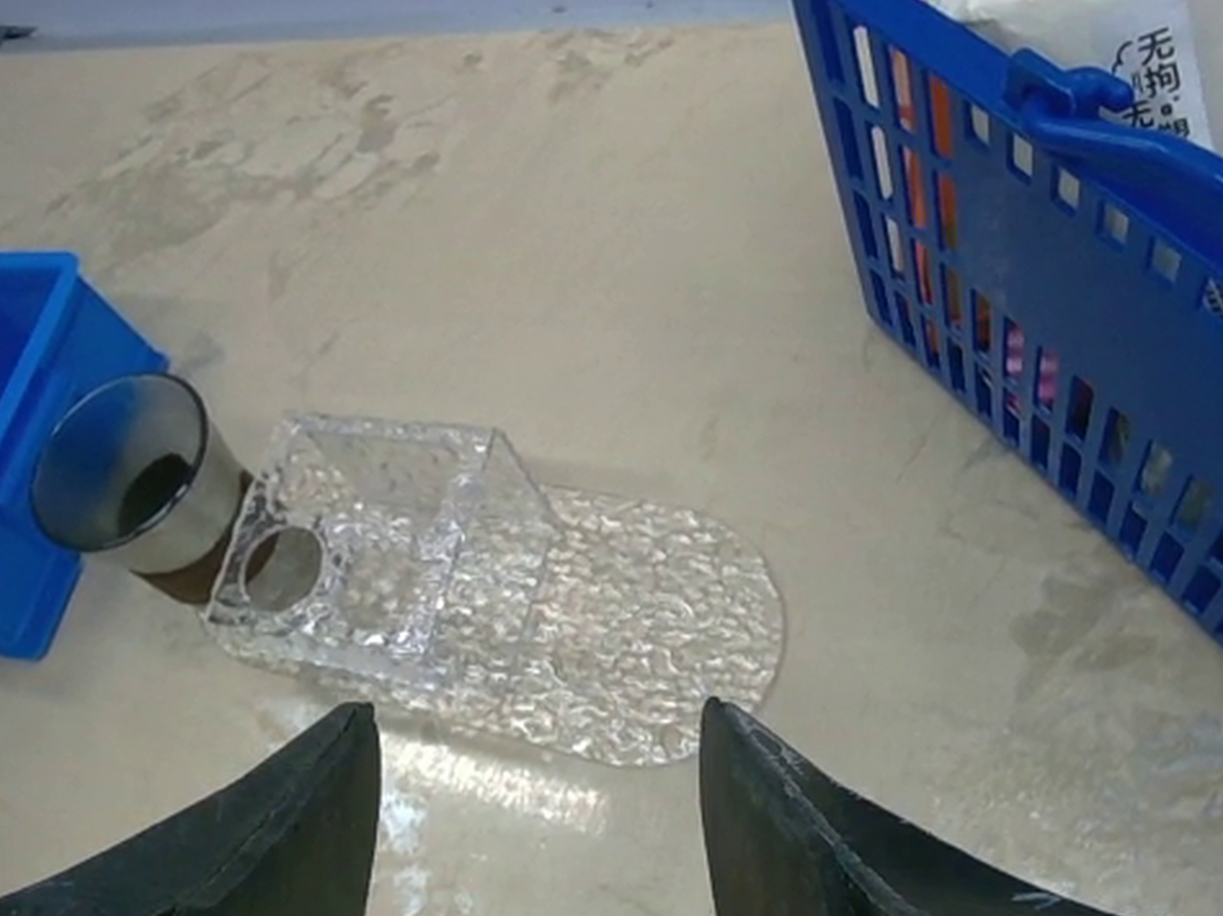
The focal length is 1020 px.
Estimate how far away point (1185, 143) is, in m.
0.206
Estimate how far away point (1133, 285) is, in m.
0.262
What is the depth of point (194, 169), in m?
0.647
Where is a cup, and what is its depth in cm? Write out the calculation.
Location: (138, 481)
Edge pixels: (54, 430), (236, 516)
Size in the image = √((236 − 54)² + (516 − 430)²) = 201 px
Actual size ≈ 8.4 cm
Depth = focal length × actual size ÷ size in the image = 1020 × 8.4 ÷ 201 = 42.6 cm
